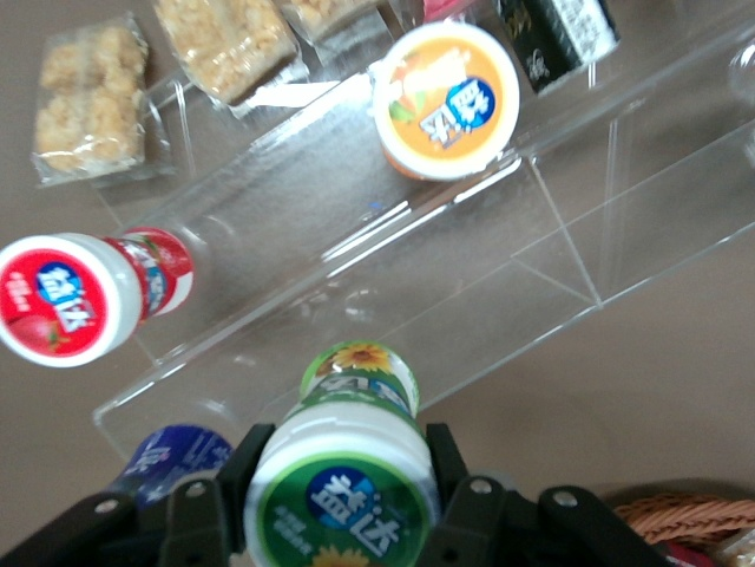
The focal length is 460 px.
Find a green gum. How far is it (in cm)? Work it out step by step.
Pixel: (350, 467)
Opposite edges: (261, 454), (429, 454)
Apparent size = 429 - 261 = 168 px
True size ≈ 4.6 cm
Depth = focal length * true size / apparent size = 460 * 4.6 / 168 = 12.6 cm
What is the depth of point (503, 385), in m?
0.365
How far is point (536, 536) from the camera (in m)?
0.095
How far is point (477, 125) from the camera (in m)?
0.168
